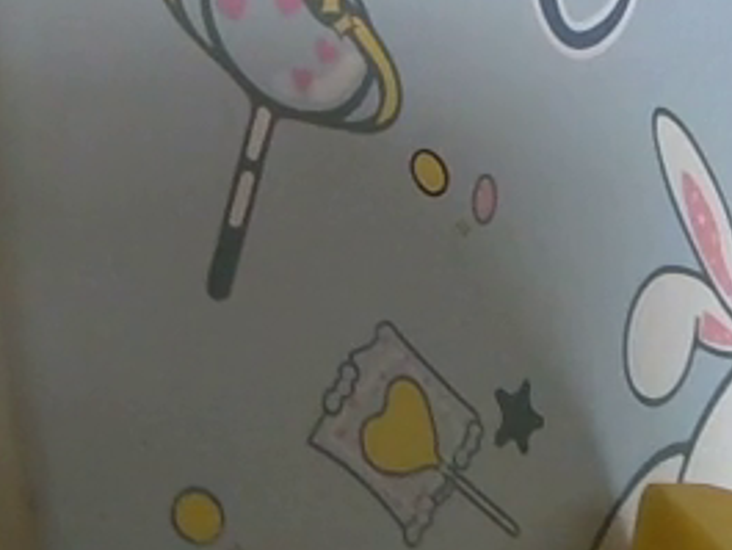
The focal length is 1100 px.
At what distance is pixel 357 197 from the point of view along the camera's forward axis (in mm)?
83

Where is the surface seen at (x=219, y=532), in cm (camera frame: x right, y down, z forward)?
(-1.0, 1.7, 7.5)

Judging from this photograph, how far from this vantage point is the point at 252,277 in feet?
0.25

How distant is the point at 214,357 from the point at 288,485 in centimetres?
1.1

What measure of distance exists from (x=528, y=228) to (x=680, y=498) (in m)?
0.02

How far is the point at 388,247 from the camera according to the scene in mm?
84

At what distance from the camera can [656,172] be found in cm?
10.4

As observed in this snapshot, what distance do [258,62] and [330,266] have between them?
1.6cm

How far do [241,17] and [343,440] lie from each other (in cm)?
3.1

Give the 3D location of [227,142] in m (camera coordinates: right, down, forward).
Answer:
(-0.010, -0.009, 0.076)

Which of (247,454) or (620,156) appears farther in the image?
(620,156)

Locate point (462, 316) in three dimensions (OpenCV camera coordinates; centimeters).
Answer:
(0.7, 0.3, 8.9)

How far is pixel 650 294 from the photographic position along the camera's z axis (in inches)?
4.06

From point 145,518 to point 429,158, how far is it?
3.5 cm

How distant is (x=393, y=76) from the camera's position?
0.09 meters

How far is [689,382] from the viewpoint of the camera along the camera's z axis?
10.6cm

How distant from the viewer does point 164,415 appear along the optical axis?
0.07 m

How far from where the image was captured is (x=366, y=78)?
0.273ft

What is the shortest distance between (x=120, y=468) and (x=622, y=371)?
0.159 ft

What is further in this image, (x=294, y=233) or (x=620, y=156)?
(x=620, y=156)
